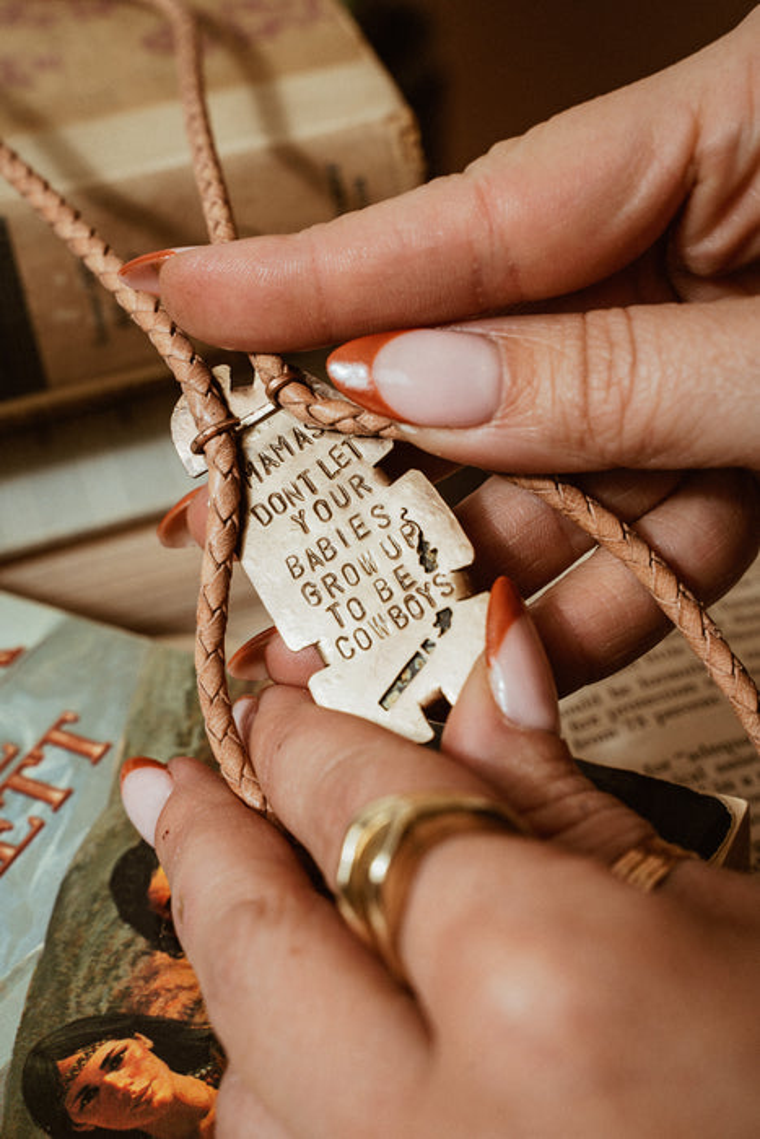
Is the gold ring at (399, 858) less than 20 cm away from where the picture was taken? Yep.
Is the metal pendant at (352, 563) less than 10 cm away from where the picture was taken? Nope.
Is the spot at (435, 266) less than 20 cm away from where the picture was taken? Yep.
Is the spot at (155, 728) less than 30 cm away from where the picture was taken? Yep.
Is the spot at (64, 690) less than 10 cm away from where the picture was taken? Nope.
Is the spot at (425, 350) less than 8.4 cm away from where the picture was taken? Nope.
